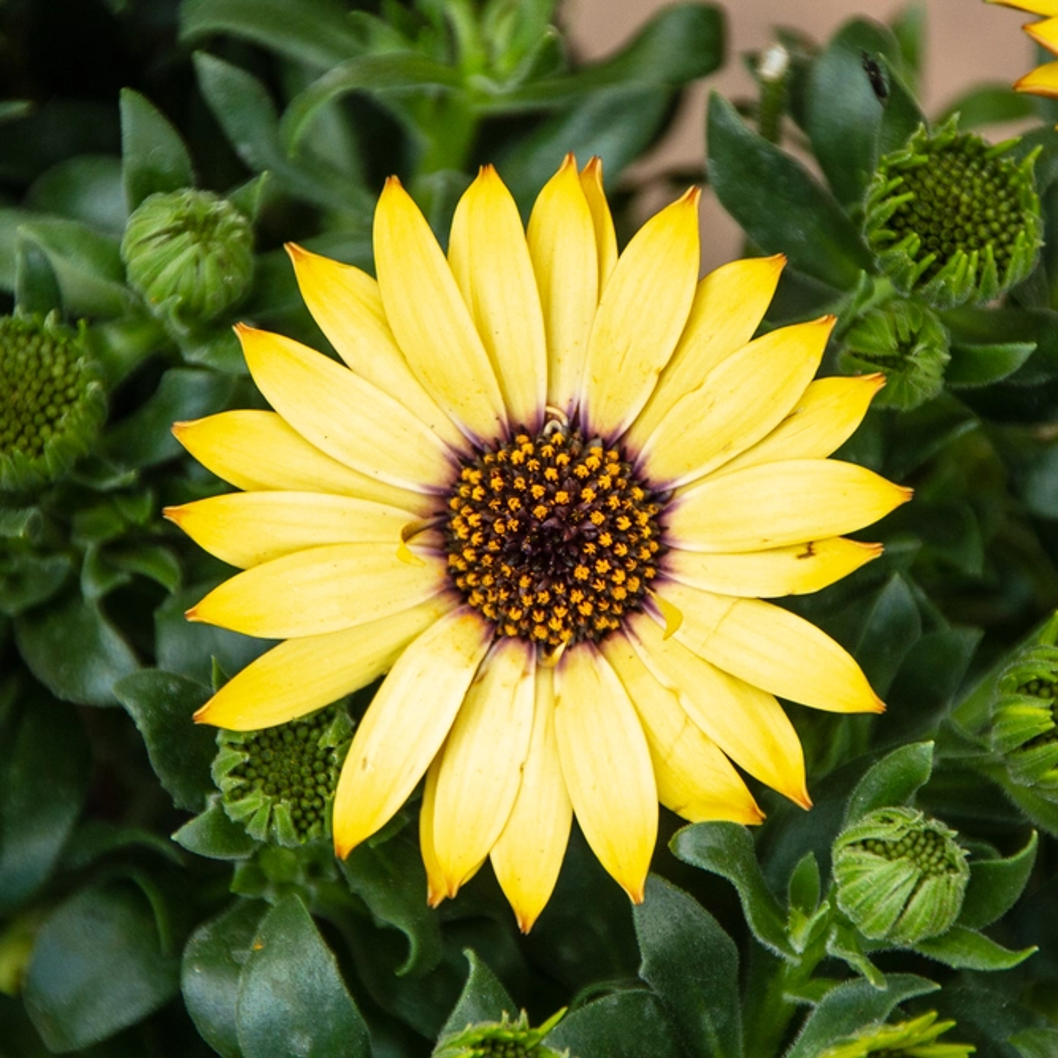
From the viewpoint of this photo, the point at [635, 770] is 16 centimeters away.
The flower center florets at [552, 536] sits 17 centimeters from the camera.
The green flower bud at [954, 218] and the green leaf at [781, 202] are 2 centimeters apart.
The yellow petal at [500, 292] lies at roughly 16 centimeters from the camera.
